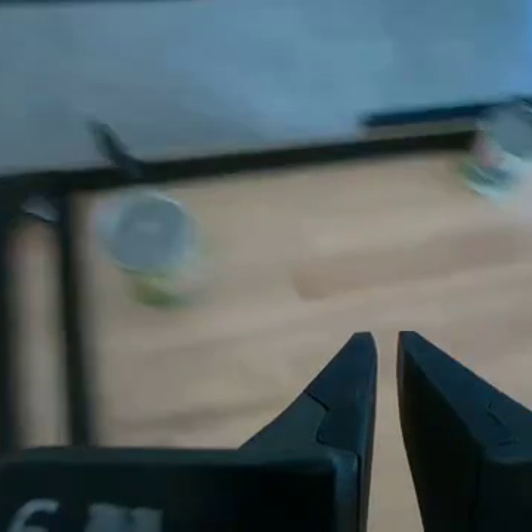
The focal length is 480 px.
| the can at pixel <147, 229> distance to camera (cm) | 36 |
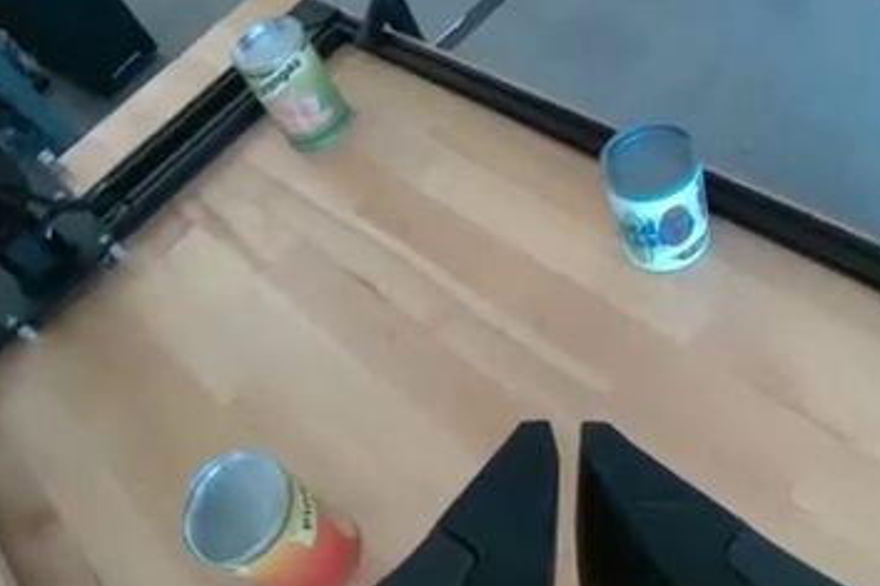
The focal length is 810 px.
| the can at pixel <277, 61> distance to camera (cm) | 69 |
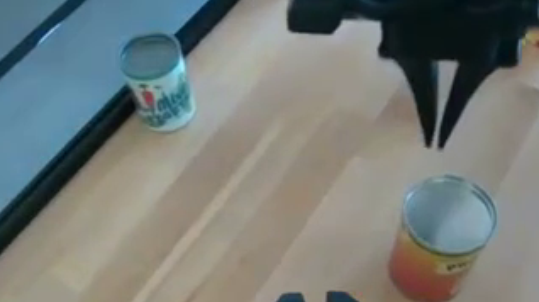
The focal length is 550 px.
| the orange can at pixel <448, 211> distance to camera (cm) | 41 |
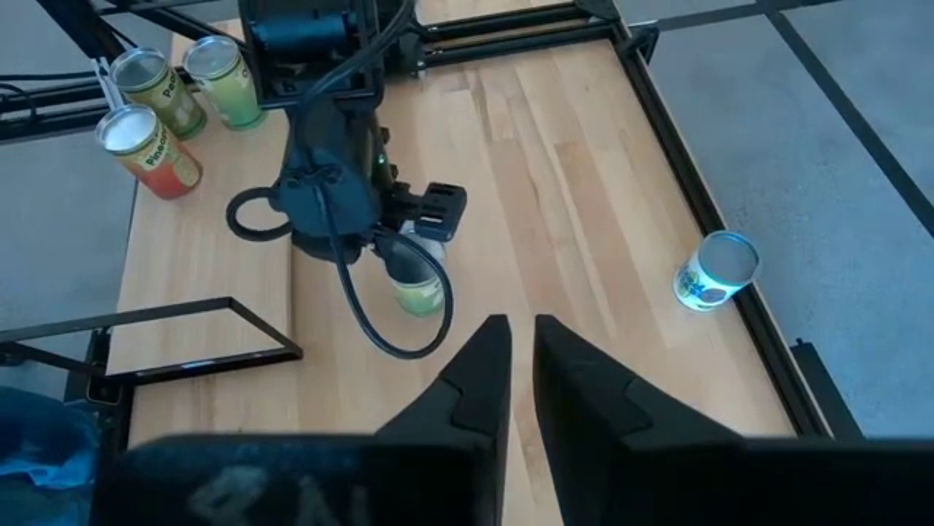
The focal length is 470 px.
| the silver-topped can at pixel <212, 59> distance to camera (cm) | 57 |
